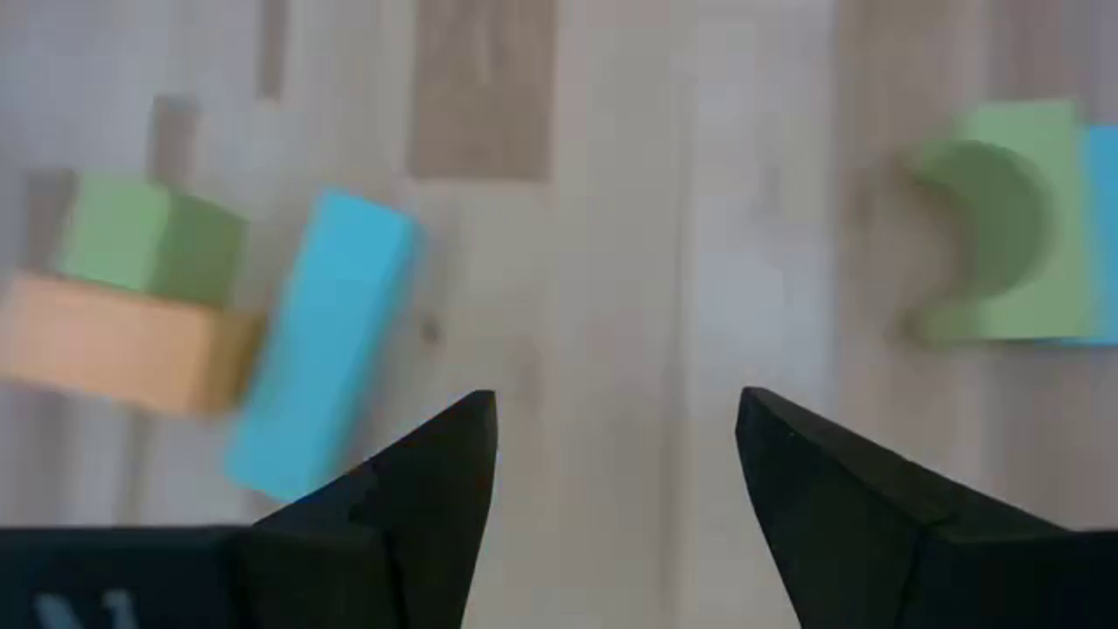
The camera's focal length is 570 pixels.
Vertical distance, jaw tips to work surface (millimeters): 65
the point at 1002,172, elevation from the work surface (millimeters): 23
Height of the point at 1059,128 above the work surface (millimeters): 29
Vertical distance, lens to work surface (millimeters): 175
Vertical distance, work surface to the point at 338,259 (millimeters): 15
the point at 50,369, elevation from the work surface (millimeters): 29
